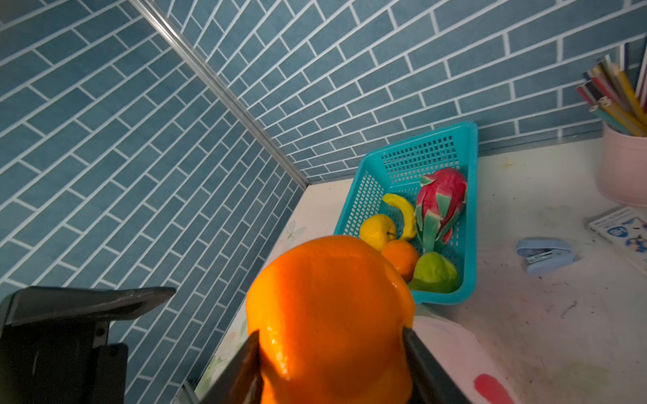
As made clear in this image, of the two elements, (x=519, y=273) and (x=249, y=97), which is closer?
(x=519, y=273)

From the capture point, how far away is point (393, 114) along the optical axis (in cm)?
57.6

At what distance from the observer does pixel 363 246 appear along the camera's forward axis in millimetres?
95

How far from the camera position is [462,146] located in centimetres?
48.0

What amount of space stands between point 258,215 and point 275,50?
1.643 feet

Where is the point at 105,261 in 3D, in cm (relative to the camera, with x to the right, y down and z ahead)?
(-54.7, 11.2, 55.5)

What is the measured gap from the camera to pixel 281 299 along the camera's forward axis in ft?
0.256

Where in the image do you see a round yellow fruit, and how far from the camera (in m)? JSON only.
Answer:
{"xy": [376, 227], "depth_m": 0.477}

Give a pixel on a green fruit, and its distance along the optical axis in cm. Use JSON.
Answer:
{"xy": [434, 273], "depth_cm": 34.7}

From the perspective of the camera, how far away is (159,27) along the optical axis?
63.8 cm

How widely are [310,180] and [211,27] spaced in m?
0.559

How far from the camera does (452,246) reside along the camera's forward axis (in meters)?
0.423

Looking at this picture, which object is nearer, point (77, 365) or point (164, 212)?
point (77, 365)

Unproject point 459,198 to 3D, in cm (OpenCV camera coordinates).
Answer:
(22.9, -2.2, 40.2)

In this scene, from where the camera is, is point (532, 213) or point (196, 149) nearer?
point (532, 213)

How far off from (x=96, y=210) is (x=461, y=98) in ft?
2.850

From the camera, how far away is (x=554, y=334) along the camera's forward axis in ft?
0.957

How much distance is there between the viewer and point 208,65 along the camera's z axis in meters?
0.713

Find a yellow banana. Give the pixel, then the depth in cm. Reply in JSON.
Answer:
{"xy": [403, 209], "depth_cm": 50.8}

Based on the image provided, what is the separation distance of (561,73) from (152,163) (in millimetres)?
916

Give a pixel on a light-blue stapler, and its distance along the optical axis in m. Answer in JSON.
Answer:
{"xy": [544, 255], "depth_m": 0.329}
